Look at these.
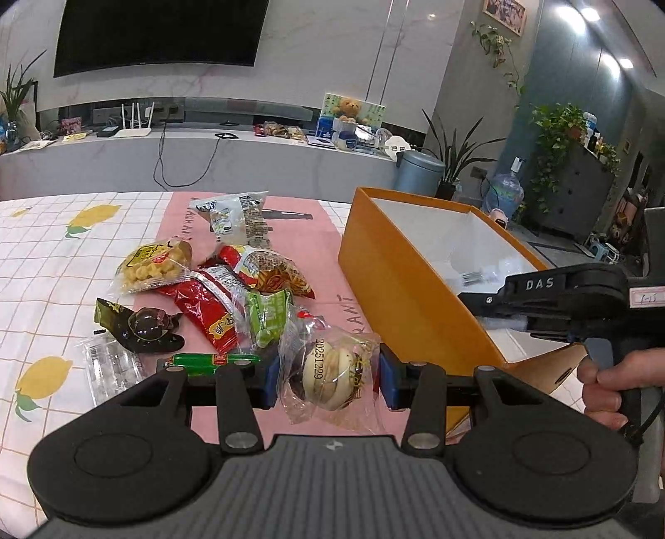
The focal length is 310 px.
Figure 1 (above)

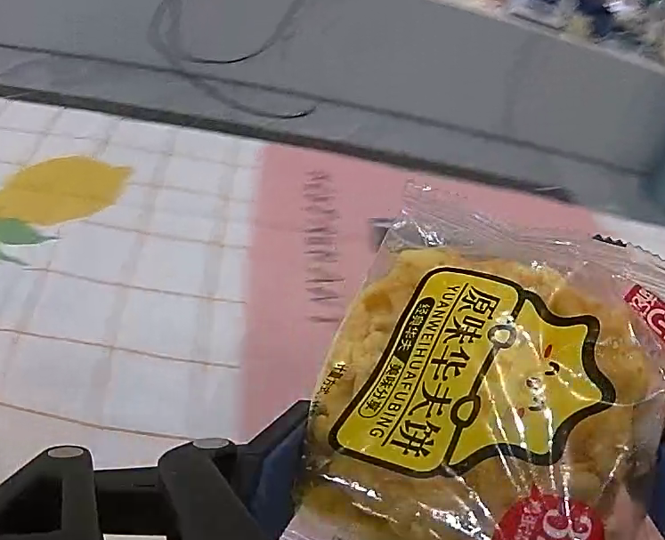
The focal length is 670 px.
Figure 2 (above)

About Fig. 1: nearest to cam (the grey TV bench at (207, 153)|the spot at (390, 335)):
the spot at (390, 335)
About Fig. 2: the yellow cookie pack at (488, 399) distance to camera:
0.12 metres
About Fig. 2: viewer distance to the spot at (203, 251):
0.40 metres
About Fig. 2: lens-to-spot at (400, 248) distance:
0.16 metres
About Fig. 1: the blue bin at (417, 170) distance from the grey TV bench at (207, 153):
1.07 metres
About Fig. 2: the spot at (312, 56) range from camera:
1.44 metres
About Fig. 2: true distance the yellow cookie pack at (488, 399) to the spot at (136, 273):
0.29 metres
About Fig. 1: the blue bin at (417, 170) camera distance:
1.51 metres
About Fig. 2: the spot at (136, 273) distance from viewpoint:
0.37 metres
